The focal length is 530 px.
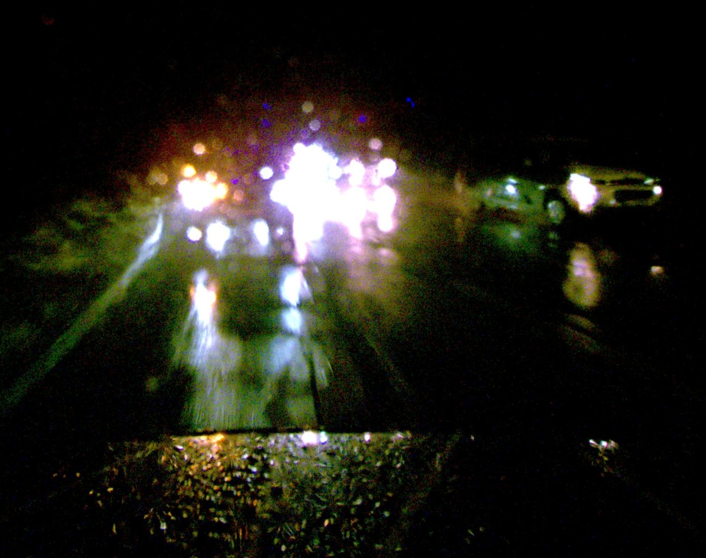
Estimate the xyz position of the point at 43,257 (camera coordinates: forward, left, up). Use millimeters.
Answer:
(7007, 4330, 228)

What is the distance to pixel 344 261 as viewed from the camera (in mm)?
7979

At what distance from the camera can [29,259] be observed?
22.5ft

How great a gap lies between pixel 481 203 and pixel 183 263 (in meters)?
7.66

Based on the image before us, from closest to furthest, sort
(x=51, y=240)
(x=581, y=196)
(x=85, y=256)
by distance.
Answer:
(x=85, y=256), (x=51, y=240), (x=581, y=196)

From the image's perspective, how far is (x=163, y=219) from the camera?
438 inches

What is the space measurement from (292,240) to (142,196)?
9.60 meters

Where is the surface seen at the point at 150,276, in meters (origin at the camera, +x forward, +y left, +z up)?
(7.03, 2.74, -0.01)

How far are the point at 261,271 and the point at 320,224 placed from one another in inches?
147

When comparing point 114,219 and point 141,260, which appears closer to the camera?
point 141,260

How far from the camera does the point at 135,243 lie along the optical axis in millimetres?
8054

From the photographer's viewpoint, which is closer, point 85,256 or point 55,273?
point 55,273

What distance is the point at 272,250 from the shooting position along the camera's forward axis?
846 centimetres

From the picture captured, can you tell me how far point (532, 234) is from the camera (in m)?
10.6

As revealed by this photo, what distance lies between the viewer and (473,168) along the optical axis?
42.6 ft

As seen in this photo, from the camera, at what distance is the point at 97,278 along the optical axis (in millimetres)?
5916

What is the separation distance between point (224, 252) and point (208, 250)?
458mm

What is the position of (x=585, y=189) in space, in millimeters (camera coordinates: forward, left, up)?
(10395, -4331, 1699)

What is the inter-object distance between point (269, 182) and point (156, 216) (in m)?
3.97

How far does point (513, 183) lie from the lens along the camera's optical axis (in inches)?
455

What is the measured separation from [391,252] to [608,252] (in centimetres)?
462

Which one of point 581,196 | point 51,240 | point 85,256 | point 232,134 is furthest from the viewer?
point 581,196

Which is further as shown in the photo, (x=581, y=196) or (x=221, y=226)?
(x=581, y=196)
